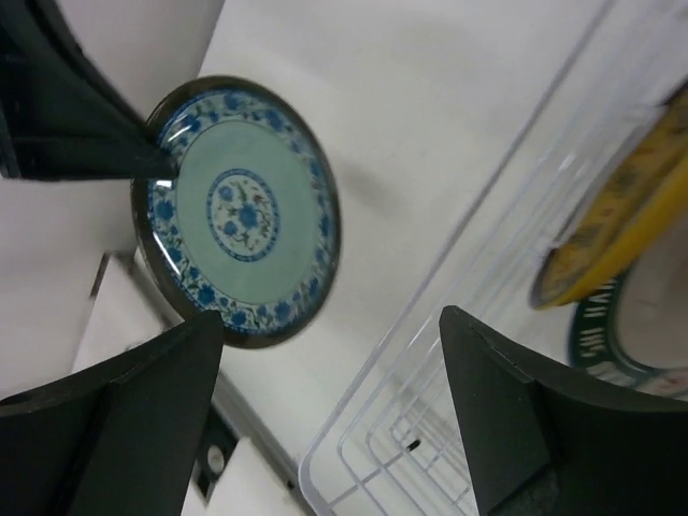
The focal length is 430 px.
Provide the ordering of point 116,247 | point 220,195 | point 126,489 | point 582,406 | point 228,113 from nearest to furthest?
point 582,406, point 126,489, point 228,113, point 220,195, point 116,247

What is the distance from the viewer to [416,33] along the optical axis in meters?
0.374

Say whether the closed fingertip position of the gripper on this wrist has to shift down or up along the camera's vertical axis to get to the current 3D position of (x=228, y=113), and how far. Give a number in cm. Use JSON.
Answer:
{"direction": "up", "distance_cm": 9.8}

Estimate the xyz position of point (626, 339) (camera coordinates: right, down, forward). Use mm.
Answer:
(138, 38, 207)

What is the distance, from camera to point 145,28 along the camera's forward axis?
57.4 cm

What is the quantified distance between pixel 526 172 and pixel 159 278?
0.270m

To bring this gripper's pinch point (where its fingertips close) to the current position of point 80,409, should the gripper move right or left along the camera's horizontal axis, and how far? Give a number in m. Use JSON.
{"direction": "left", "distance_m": 0.039}

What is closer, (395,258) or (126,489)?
(126,489)

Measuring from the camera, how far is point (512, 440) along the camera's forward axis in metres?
0.085

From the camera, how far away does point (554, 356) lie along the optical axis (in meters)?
0.302

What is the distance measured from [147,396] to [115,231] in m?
0.705

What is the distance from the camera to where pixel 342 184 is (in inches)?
16.49

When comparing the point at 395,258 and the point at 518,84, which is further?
the point at 395,258

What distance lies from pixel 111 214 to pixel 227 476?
1.464 ft

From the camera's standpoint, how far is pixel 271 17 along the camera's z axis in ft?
1.588

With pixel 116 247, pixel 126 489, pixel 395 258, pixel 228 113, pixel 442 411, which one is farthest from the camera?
pixel 116 247

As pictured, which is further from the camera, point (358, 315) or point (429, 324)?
point (358, 315)

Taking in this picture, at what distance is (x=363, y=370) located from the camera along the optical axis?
38.4 cm

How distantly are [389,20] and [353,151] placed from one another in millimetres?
122

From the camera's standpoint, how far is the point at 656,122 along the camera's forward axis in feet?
0.884

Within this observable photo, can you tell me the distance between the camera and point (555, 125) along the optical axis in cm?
30.6

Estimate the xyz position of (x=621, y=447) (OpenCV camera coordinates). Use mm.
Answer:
(34, 23, 51)

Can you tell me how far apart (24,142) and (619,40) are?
14.58 inches

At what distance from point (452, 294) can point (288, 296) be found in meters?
0.164

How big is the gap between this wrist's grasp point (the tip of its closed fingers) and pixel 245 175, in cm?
12.4

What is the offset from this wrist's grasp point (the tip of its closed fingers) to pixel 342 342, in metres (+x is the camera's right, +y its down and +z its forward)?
(0.002, 0.060, 0.265)

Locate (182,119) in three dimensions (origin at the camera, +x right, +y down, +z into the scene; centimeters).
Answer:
(-9.2, -7.9, 23.7)
